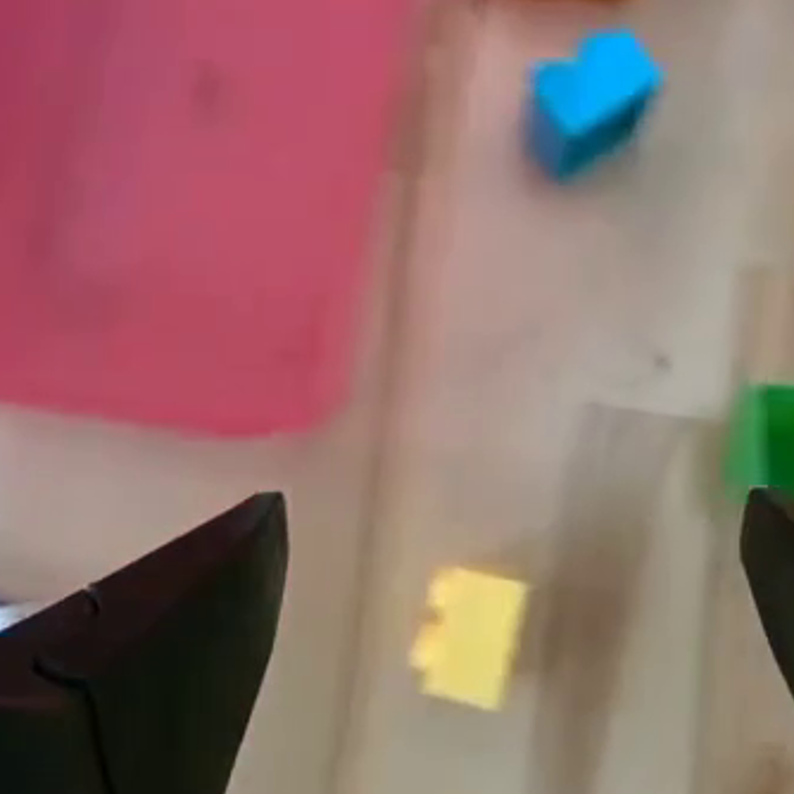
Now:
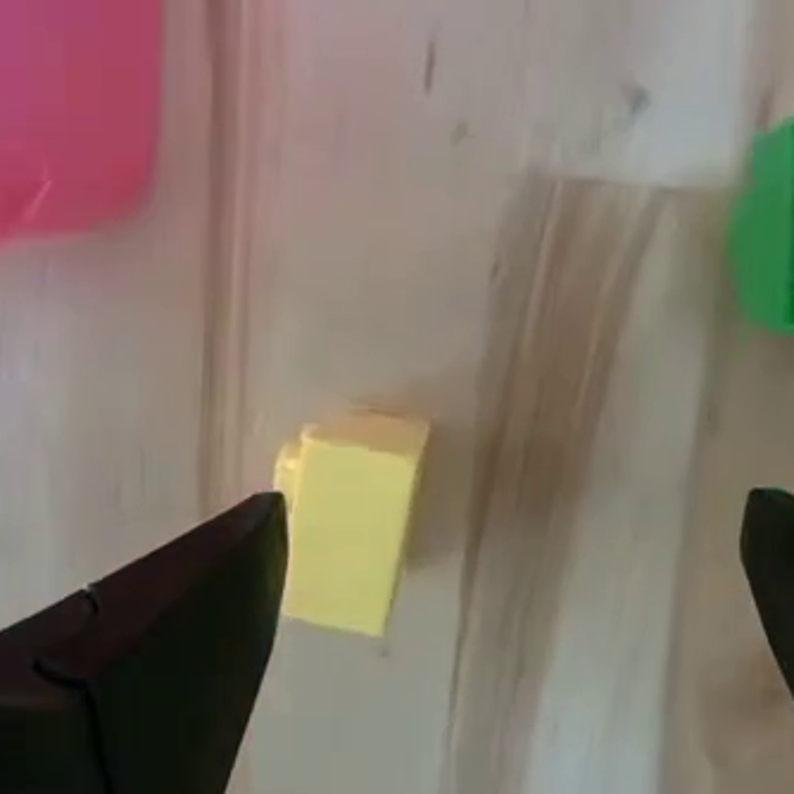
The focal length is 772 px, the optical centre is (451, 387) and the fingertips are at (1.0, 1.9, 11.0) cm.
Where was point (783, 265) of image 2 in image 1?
[758, 468]
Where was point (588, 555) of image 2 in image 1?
[632, 673]
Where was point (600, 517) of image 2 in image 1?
[640, 642]
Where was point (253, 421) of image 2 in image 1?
[398, 568]
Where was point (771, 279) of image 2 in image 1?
[752, 477]
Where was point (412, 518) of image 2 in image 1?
[517, 627]
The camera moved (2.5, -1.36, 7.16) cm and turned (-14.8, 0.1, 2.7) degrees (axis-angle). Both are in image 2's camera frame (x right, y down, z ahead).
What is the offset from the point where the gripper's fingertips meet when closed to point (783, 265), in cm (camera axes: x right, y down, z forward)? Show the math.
Same point in image 1: (758, 468)
Lens distortion: small
Without the rotation = (758, 468) rotated by (14.8, -0.1, -2.7) degrees = (758, 253)
Disparity in x = 758 - 783 = -25 px
Pixels from centre = 758 - 451 = 307 px
Depth = (focal length * move right - pixels from centre * move ahead) / disparity = (772 * 2.5 - 307 * 7.16) / (-25) = (1930 - 2198.12) / (-25) = -268.12 / (-25) = 10.7 cm
Right of the camera = (x - centre x) * depth / focal length = (783 - 451) * 10.7 / 772 = 4.6 cm
Down from the camera = (y - centre y) * depth / focal length = (265 - 387) * 10.7 / 772 = -1.7 cm
From the fingertips = (right, down, depth) - fingertips = (4.6, -1.7, 10.7) - (1.0, 1.9, 11.0) = (3.6, -3.6, -0.3) cm
If I closed now, would that point be between the fingertips? no
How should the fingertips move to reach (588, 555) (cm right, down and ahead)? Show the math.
Same point in image 1: (632, 673)
Lens distortion: small
Without the rotation = (632, 673) rotated by (14.8, -0.1, -2.7) degrees = (628, 454)
Disparity in y = 454 - 555 = -101 px
Pixels from centre = 454 - 387 = 67 px
Depth = (focal length * move down - pixels from centre * move ahead) / disparity = (772 * (-1.36) - 67 * 7.16) / (-101) = (-1049.92 - 479.72) / (-101) = -1529.64 / (-101) = 15.1 cm
Right of the camera = (x - centre x) * depth / focal length = (588 - 451) * 15.1 / 772 = 2.7 cm
Down from the camera = (y - centre y) * depth / focal length = (555 - 387) * 15.1 / 772 = 3.3 cm
From the fingertips = (right, down, depth) - fingertips = (2.7, 3.3, 15.1) - (1.0, 1.9, 11.0) = (1.7, 1.4, 4.1) cm
If I closed now, would that point be between the fingertips? no
